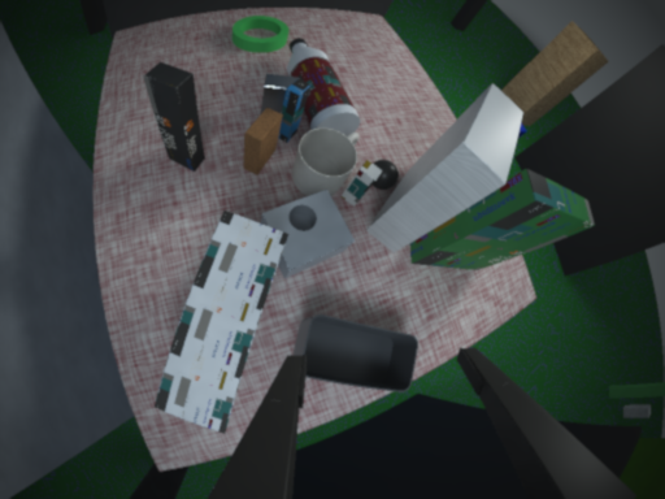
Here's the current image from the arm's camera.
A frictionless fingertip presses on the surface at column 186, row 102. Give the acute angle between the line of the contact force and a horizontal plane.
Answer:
0°
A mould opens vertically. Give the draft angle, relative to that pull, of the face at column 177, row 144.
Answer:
0°
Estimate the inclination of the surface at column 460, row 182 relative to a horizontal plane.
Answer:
90°
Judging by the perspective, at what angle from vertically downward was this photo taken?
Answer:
23°
